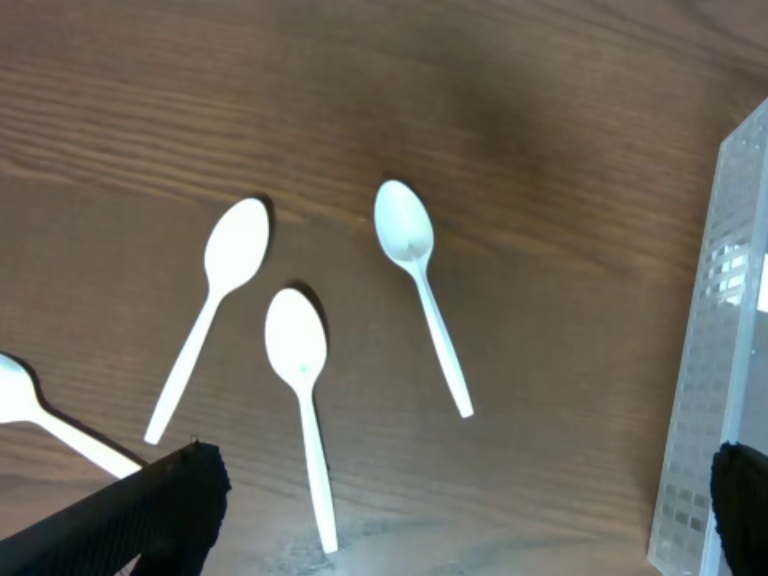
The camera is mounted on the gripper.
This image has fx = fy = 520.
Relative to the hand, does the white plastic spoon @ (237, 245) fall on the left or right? Aligning the TCP with the white plastic spoon @ (237, 245) requires a shift to the left.
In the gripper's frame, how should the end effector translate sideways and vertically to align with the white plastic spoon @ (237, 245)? To line the gripper up with the white plastic spoon @ (237, 245) in its own frame, it should move 0.151 m to the left and 0.054 m down.
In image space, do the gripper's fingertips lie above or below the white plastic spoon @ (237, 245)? The gripper's fingertips appear below the white plastic spoon @ (237, 245) in the shot.
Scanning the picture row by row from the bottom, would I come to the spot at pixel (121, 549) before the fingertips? Yes.
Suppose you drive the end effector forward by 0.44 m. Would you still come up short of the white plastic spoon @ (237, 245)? No.
